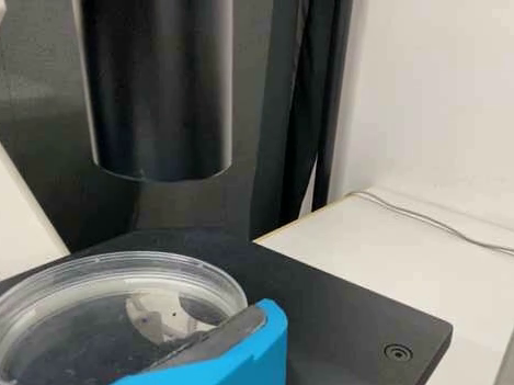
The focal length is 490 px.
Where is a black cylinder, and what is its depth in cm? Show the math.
Location: (156, 55)
Opposite edges: (86, 91), (231, 91)
Apparent size = 231 - 86 = 145 px
Real size ≈ 4.0 cm
Depth = focal length × real size / apparent size = 490 × 4.0 / 145 = 13.5 cm
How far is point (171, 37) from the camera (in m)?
0.13
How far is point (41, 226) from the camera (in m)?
0.25
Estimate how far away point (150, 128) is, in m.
0.14
